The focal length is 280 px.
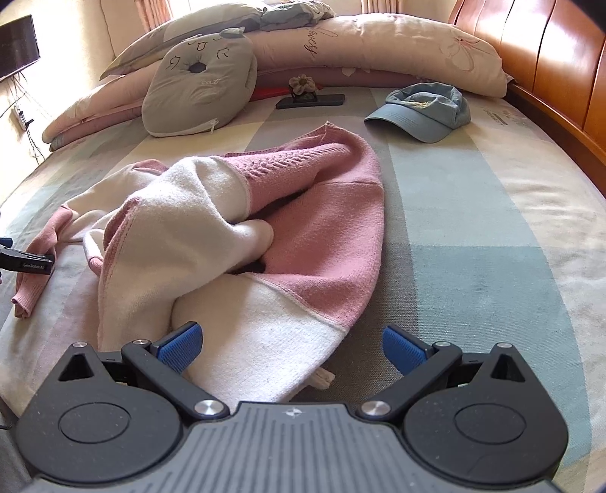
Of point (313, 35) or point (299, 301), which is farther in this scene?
point (313, 35)

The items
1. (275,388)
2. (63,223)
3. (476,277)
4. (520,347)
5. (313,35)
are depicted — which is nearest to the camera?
(275,388)

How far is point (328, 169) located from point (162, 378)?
12.22 inches

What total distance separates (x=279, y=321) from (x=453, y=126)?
504 millimetres

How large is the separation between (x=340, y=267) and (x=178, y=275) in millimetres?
130

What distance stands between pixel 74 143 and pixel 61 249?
930mm

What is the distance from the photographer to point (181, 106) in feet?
1.81

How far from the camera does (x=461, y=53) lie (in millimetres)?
518

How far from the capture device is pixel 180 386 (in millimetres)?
64

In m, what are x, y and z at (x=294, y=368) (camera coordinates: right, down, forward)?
(0.001, 0.065, 0.165)

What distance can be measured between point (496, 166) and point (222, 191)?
425mm

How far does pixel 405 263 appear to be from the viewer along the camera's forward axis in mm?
259

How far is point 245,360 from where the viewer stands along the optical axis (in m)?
0.17

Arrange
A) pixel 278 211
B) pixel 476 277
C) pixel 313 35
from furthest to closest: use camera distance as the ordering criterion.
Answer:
pixel 313 35, pixel 278 211, pixel 476 277

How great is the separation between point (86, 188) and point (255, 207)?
1.702 ft

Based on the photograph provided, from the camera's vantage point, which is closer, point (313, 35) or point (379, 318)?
point (379, 318)

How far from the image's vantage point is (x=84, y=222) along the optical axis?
0.39 meters

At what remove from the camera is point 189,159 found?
20.7cm

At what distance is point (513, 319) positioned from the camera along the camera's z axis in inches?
7.75

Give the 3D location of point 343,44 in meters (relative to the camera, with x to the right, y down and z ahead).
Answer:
(0.131, -0.564, 0.571)

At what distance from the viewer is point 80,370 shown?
6.8cm

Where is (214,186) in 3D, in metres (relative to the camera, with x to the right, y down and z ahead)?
(-0.064, -0.061, 0.220)

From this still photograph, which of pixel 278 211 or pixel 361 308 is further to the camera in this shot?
pixel 278 211
